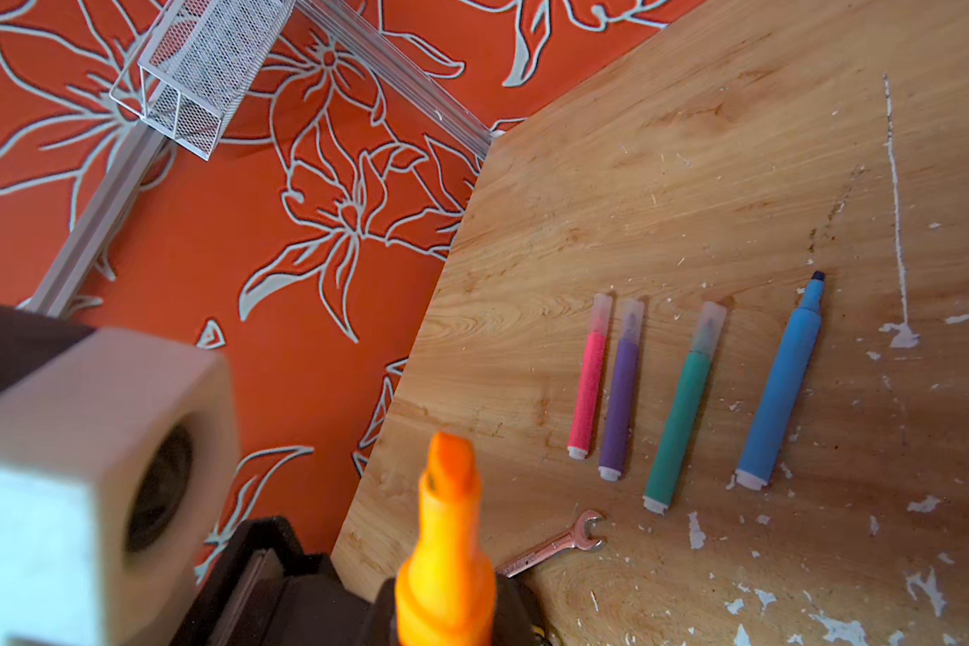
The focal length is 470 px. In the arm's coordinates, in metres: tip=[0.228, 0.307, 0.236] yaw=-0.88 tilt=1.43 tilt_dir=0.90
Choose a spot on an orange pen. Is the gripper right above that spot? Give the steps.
Orange pen: at (445, 579)
Spot straight below the gripper: (441, 599)
Offset right in the image ≈ 0.026 m
Offset up in the image ≈ -0.009 m (as if seen from straight overhead; perspective puts the point's pixel above the landing spot)
Image right, in the arm's axes = (cos(yaw), sin(yaw)) = (cos(-0.88), sin(-0.88)) = (0.637, -0.771)
Image up, in the arm's axes = (-sin(yaw), cos(yaw)) = (0.771, 0.637)
Move = offset right × image right + offset up × image up = 0.026 × (0.637, -0.771) + (-0.009) × (0.771, 0.637) = (0.010, -0.026) m
New position = tip + move = (0.228, 0.307) + (0.010, -0.026) = (0.238, 0.281) m
Length of the move = √(0.010² + (-0.026)²) = 0.028 m
Lined up (within 0.02 m)? 0.028 ≥ 0.02, so no
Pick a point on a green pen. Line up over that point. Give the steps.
Green pen: at (682, 410)
Spot straight below the gripper: (441, 599)
Offset right in the image ≈ -0.017 m (as if seen from straight overhead; perspective puts the point's pixel right of the landing spot)
Offset up in the image ≈ 0.155 m
Image right, in the arm's axes = (cos(yaw), sin(yaw)) = (cos(-0.88), sin(-0.88)) = (0.637, -0.771)
Image up, in the arm's axes = (-sin(yaw), cos(yaw)) = (0.771, 0.637)
Move = offset right × image right + offset up × image up = -0.017 × (0.637, -0.771) + 0.155 × (0.771, 0.637) = (0.109, 0.112) m
New position = tip + move = (0.228, 0.307) + (0.109, 0.112) = (0.337, 0.419) m
Length of the move = √(0.109² + 0.112²) = 0.156 m
Lined up before the move (within 0.02 m)? 0.156 ≥ 0.02, so no
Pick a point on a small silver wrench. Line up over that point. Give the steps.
Small silver wrench: at (554, 545)
Spot straight below the gripper: (441, 599)
Offset right in the image ≈ -0.145 m (as if seen from straight overhead; perspective puts the point's pixel right of the landing spot)
Offset up in the image ≈ 0.125 m
Image right, in the arm's axes = (cos(yaw), sin(yaw)) = (cos(-0.88), sin(-0.88)) = (0.637, -0.771)
Image up, in the arm's axes = (-sin(yaw), cos(yaw)) = (0.771, 0.637)
Move = offset right × image right + offset up × image up = -0.145 × (0.637, -0.771) + 0.125 × (0.771, 0.637) = (0.004, 0.191) m
New position = tip + move = (0.228, 0.307) + (0.004, 0.191) = (0.232, 0.498) m
Length of the move = √(0.004² + 0.191²) = 0.191 m
Lined up before the move (within 0.02 m)? 0.191 ≥ 0.02, so no
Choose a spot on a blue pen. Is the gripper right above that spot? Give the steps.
Blue pen: at (780, 382)
Spot straight below the gripper: (441, 599)
Offset right in the image ≈ 0.037 m
Offset up in the image ≈ 0.139 m
Image right, in the arm's axes = (cos(yaw), sin(yaw)) = (cos(-0.88), sin(-0.88)) = (0.637, -0.771)
Image up, in the arm's axes = (-sin(yaw), cos(yaw)) = (0.771, 0.637)
Move = offset right × image right + offset up × image up = 0.037 × (0.637, -0.771) + 0.139 × (0.771, 0.637) = (0.131, 0.060) m
New position = tip + move = (0.228, 0.307) + (0.131, 0.060) = (0.359, 0.367) m
Length of the move = √(0.131² + 0.060²) = 0.144 m
Lined up (within 0.02 m)? 0.144 ≥ 0.02, so no
